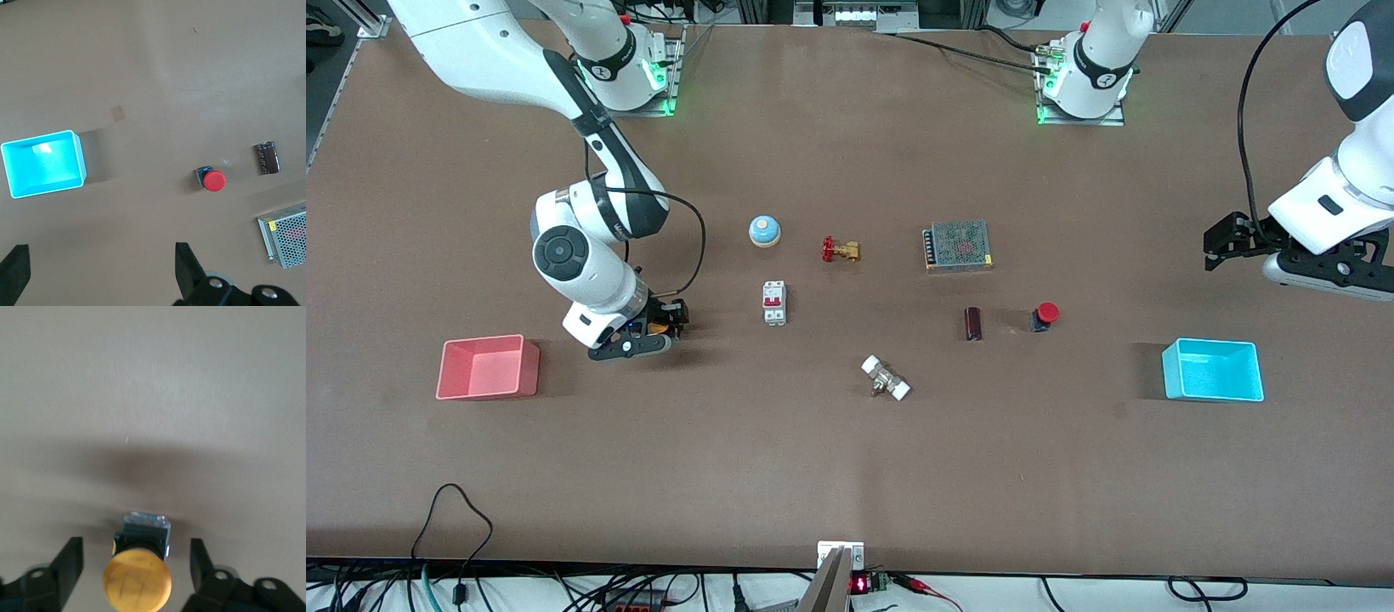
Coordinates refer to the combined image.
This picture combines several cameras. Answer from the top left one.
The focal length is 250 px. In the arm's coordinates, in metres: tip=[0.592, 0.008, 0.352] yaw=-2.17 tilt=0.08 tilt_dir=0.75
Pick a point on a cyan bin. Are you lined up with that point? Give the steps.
Cyan bin: pixel (44, 163)
Going straight down, the gripper lands at: (127, 173)
Error right in the image ≈ -0.178 m
Error up in the image ≈ 0.024 m
Image right, in the arm's axes = (cos(yaw), sin(yaw)) = (cos(-2.17), sin(-2.17)) = (-0.564, -0.826)
Image up, in the arm's axes = (-sin(yaw), cos(yaw)) = (0.826, -0.564)
Move = error right * image right + error up * image up = -0.178 * (-0.564, -0.826) + 0.024 * (0.826, -0.564) = (0.120, 0.133) m
New position = tip + move = (0.592, 0.008) + (0.120, 0.133) = (0.712, 0.141) m
Distance to move = sqrt(0.120^2 + 0.133^2) = 0.179 m
Lined up (within 0.02 m)? 0.179 >= 0.02, so no
